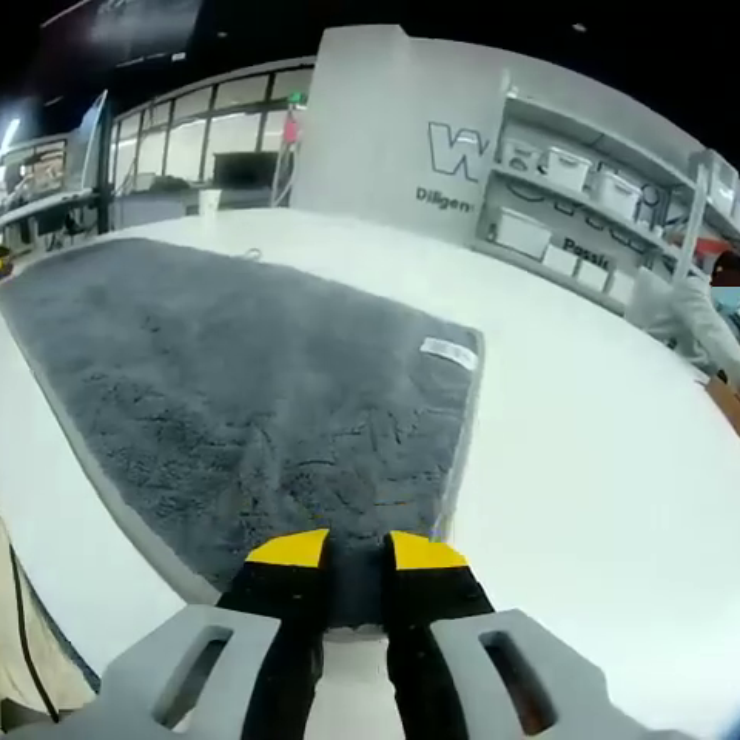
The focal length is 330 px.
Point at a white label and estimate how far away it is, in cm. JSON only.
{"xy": [449, 352], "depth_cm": 28.0}
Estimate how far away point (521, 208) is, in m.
2.009
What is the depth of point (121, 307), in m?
0.264
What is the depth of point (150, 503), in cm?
12.1
